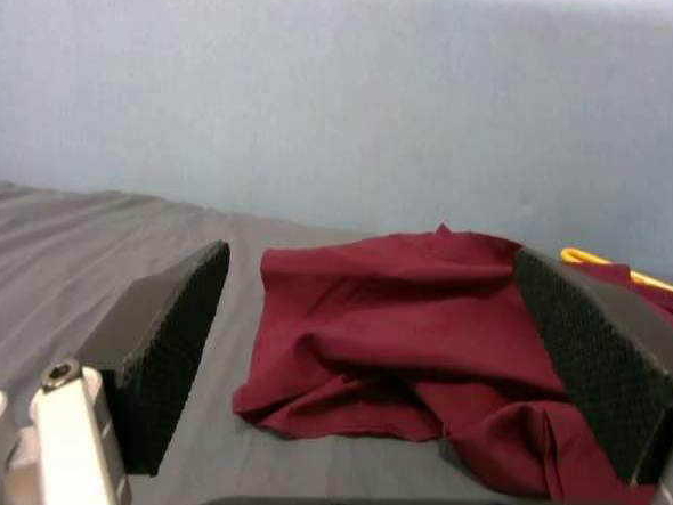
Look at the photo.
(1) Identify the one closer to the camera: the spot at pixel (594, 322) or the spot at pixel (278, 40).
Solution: The spot at pixel (594, 322).
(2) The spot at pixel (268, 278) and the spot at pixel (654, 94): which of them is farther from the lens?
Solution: The spot at pixel (654, 94).
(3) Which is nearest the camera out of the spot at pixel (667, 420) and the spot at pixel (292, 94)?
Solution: The spot at pixel (667, 420).
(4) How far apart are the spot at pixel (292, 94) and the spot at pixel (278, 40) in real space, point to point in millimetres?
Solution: 72 mm.
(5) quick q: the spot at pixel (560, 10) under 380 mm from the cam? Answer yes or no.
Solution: No.
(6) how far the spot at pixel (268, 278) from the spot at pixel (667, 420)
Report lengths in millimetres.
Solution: 383 mm.
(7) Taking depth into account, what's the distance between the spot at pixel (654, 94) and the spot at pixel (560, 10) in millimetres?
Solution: 198 mm.
